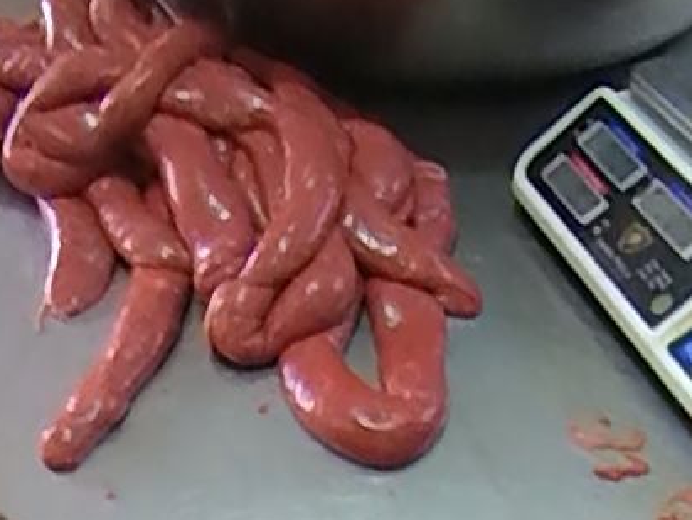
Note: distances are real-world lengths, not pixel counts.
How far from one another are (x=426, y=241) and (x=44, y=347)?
0.252 m

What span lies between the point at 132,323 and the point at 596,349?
0.948 feet

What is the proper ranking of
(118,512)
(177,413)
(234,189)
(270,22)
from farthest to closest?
(270,22) > (234,189) > (177,413) > (118,512)

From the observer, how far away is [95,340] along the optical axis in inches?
26.40

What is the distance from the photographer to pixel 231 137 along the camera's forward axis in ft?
2.465

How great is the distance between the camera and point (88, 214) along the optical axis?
76.0cm

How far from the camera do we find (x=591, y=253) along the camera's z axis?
694mm

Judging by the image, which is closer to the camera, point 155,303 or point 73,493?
point 73,493

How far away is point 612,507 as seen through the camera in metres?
0.585

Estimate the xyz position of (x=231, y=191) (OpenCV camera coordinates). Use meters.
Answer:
(-0.076, -0.045, 0.725)

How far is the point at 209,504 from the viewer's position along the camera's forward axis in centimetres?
59.6

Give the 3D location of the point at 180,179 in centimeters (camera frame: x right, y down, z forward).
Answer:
(-11.0, -5.4, 73.5)

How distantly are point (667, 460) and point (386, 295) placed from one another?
201 millimetres

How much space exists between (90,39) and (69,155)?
9.1cm

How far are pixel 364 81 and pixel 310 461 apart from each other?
424 mm

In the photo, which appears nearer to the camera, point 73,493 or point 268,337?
point 73,493

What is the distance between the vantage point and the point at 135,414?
2.145 ft

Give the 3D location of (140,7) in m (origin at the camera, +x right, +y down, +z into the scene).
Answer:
(-0.150, -0.184, 0.807)

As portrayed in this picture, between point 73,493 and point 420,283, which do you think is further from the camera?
point 420,283

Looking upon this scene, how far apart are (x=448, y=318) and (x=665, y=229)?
0.480 feet

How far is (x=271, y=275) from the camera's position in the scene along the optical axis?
678 mm

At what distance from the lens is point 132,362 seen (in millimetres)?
655

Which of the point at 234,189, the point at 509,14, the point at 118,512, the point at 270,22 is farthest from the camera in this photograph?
the point at 270,22
